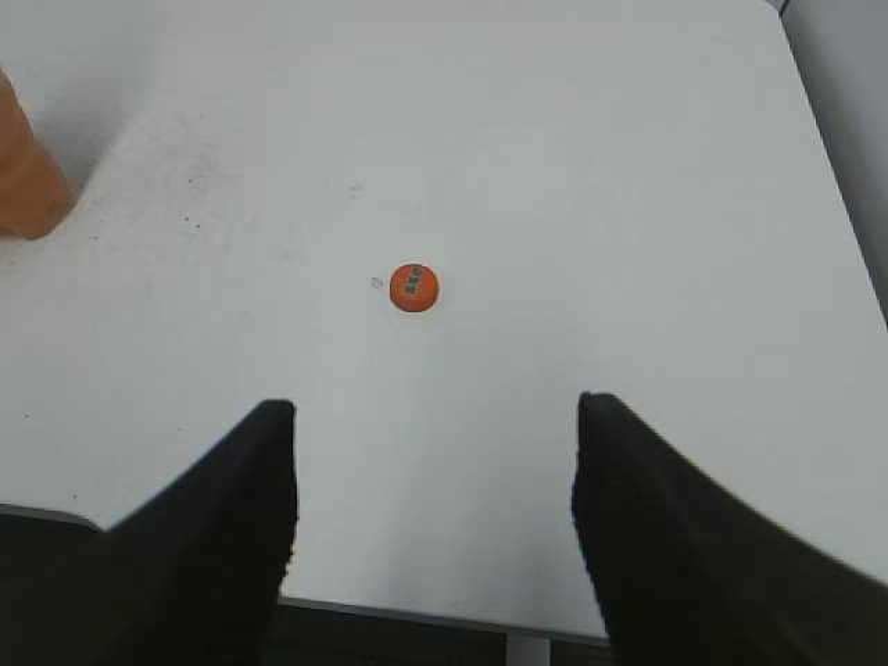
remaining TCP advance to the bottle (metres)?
0.303
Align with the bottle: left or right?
left
